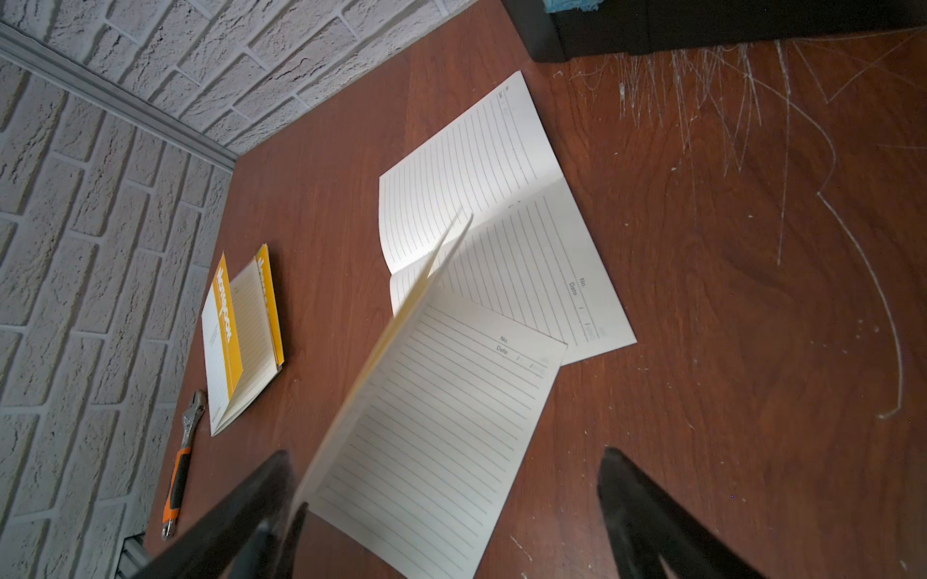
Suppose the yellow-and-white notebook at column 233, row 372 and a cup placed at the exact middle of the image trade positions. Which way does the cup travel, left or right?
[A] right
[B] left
B
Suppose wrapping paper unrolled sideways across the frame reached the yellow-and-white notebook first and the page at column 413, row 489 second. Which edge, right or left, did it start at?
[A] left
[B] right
A
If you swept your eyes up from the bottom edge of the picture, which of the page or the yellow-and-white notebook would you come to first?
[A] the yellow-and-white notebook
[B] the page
B
